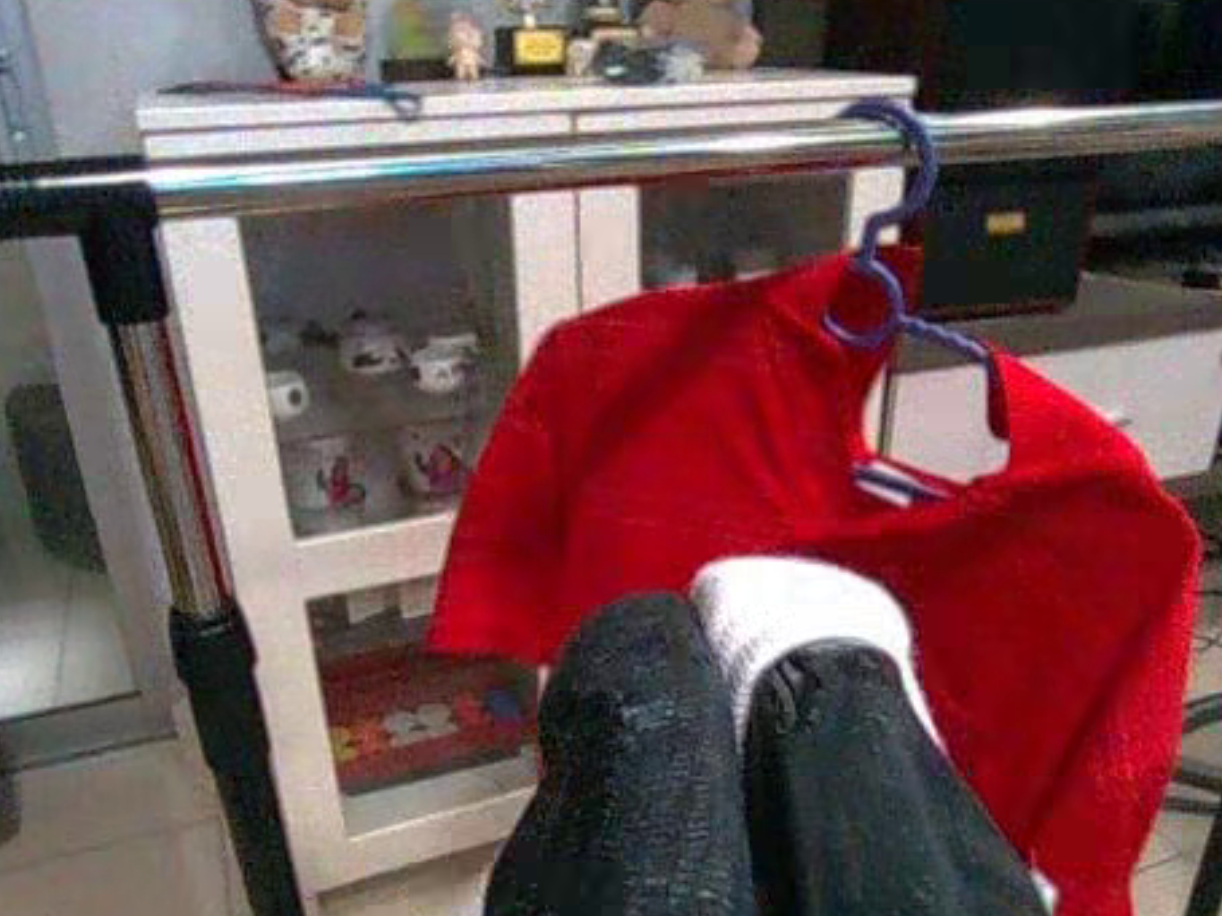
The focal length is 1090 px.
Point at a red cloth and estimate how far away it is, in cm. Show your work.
Position in the image: (680, 428)
Edges: (512, 396), (1180, 697)
Size in the image = sqrt((1180 - 512)^2 + (697 - 396)^2) = 733 px
True size: about 35.0 cm
Depth = focal length * true size / size in the image = 1090 * 35.0 / 733 = 52.0 cm
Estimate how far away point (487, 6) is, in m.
1.095
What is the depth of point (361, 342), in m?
0.996
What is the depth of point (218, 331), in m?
0.874
